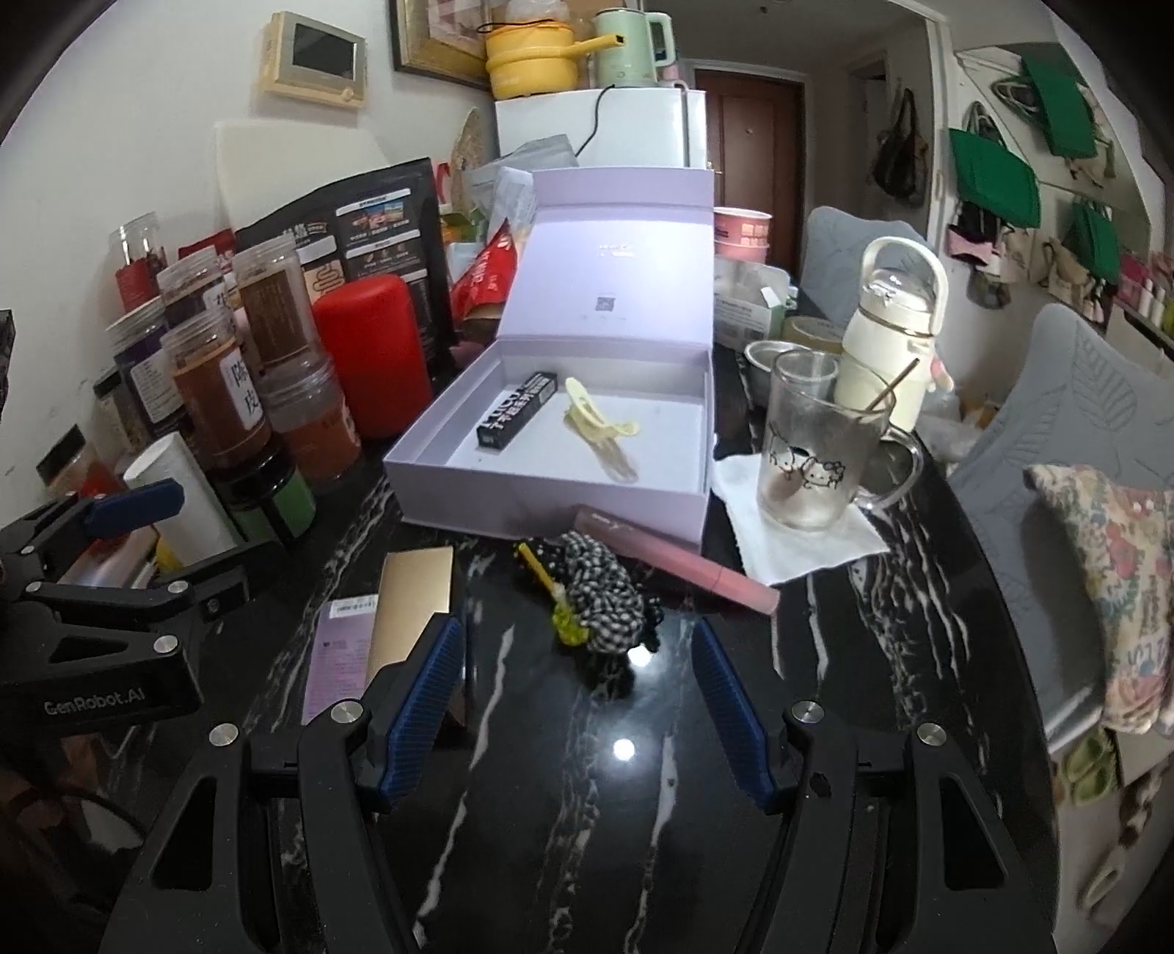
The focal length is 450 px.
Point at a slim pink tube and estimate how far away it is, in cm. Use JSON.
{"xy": [676, 561], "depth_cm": 25.3}
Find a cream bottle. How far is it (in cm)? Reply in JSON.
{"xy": [891, 344], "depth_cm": 30.5}
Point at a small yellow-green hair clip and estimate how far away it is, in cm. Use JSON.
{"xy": [560, 613], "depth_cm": 23.2}
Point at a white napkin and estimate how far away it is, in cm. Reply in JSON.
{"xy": [807, 539], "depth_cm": 28.5}
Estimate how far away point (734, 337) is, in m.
0.520
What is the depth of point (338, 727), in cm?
6.9
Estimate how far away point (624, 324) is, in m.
0.419
